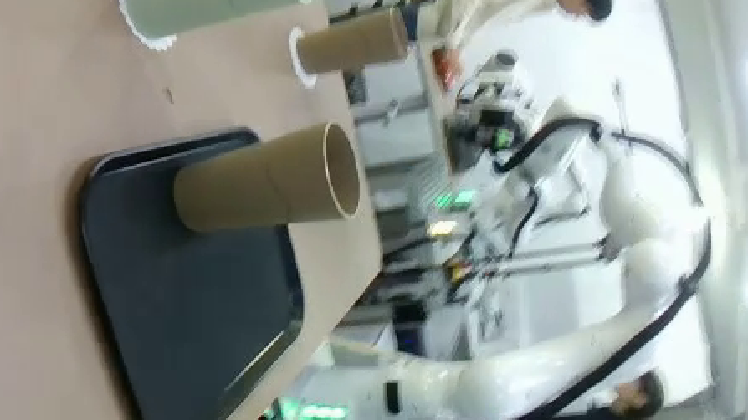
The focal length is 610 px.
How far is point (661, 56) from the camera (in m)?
2.84
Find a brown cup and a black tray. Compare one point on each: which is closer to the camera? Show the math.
Brown cup: pixel (295, 178), depth ≈ 48.9 cm
Black tray: pixel (203, 312), depth ≈ 57.8 cm
Compare the depths: 48.9 < 57.8
Answer: brown cup
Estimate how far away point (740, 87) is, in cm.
283.8
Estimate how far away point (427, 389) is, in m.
0.98
